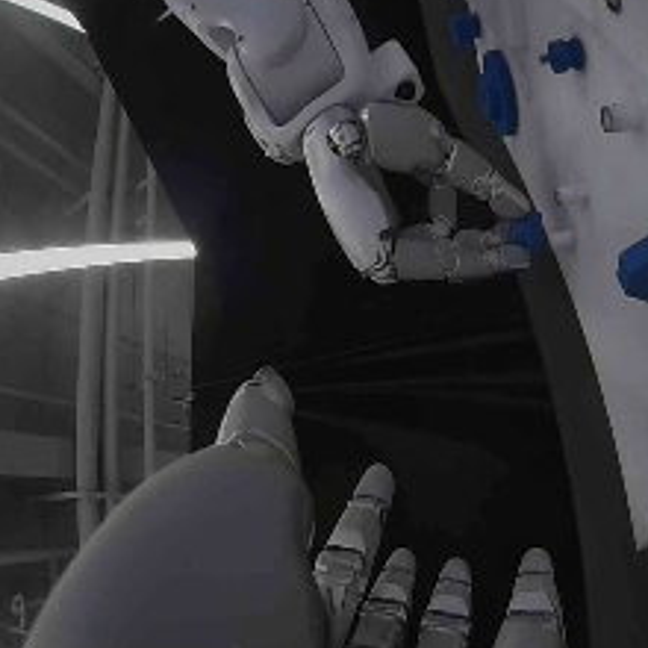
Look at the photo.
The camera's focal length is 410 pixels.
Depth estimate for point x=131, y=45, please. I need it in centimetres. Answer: Its depth is about 135.3 centimetres.
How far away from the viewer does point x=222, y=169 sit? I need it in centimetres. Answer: I'd say 158.0 centimetres.
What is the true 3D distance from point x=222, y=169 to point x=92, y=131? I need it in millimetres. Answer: Roughly 2164 millimetres in a straight line.
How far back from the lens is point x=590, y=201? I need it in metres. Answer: That's 0.196 metres.
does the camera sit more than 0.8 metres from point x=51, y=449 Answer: Yes.
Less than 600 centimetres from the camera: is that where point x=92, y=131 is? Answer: Yes.
